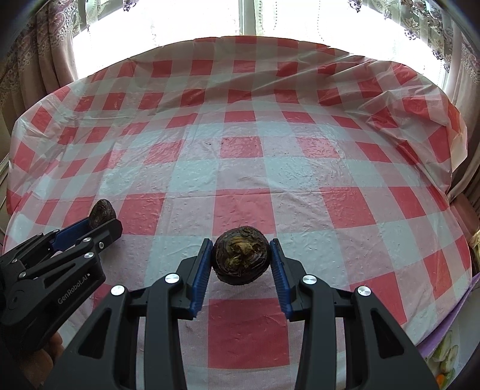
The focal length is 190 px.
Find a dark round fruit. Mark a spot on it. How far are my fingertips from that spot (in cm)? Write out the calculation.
Where the fingertips would meet: pixel (242, 249), depth: about 12.9 cm
Dark round fruit: pixel (240, 253), depth: about 10.1 cm
Forward = object depth - fingertip depth = 10.1 - 12.9 = -2.8 cm
Right of the fingertips: about -0.1 cm
Down from the fingertips: about -0.6 cm
Total distance = sqrt(forward^2 + right^2 + down^2) = sqrt((-2.8)^2 + (-0.1)^2 + (-0.6)^2) = 2.9 cm
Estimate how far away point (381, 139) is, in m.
0.28
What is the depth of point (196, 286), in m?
0.07
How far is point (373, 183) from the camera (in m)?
0.20
